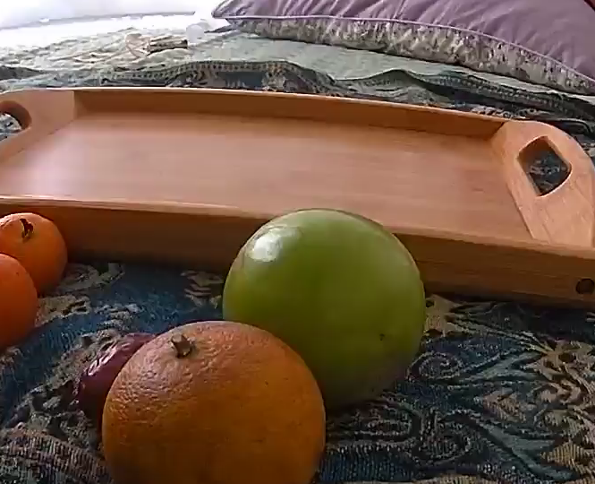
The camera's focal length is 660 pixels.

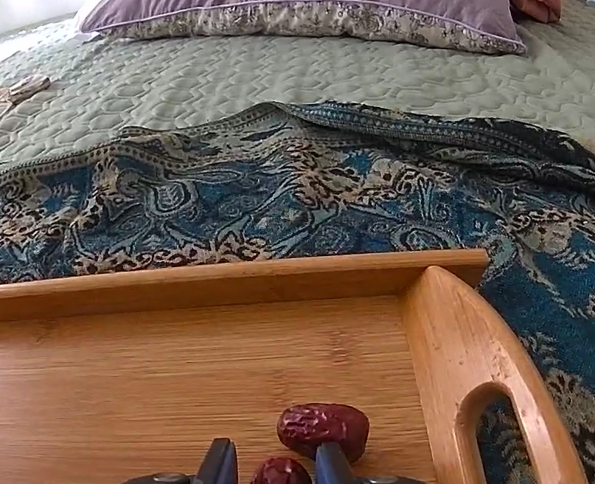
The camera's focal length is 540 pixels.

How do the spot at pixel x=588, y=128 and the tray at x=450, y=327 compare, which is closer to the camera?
the tray at x=450, y=327

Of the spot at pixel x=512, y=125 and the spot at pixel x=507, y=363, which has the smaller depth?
the spot at pixel x=507, y=363

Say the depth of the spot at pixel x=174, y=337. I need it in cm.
approx. 23.6cm

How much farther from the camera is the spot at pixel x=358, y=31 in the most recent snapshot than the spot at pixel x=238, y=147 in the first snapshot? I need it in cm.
28.7cm

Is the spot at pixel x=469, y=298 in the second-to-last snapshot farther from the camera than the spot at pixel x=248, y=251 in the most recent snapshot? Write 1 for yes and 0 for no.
0

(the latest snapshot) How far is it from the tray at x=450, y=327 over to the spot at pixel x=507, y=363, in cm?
approx. 3.7cm

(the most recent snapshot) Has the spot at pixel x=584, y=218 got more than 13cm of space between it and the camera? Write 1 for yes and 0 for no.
1

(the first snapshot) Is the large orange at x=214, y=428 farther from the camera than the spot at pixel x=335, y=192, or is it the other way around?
the spot at pixel x=335, y=192

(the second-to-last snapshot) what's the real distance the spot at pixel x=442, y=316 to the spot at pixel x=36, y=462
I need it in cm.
approx. 14.8cm

